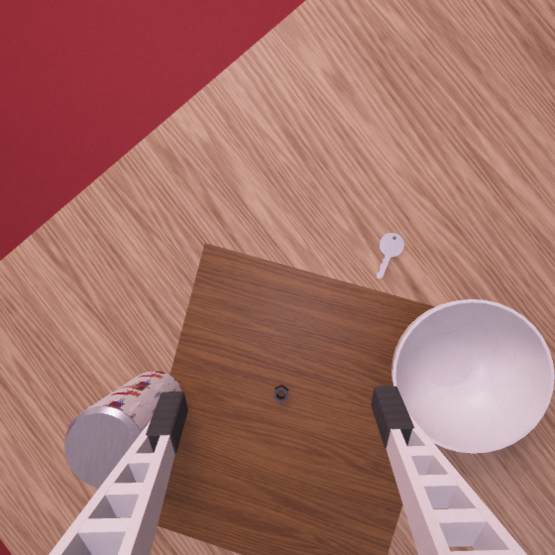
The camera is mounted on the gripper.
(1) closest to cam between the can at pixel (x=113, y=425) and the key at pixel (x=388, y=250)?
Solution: the can
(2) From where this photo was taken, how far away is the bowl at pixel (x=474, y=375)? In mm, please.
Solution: 361 mm
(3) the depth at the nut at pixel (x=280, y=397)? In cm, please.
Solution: 37.8 cm
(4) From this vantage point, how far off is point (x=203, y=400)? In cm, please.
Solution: 38.9 cm
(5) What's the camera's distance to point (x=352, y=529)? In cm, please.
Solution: 38.1 cm
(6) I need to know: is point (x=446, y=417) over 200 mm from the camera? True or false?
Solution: true
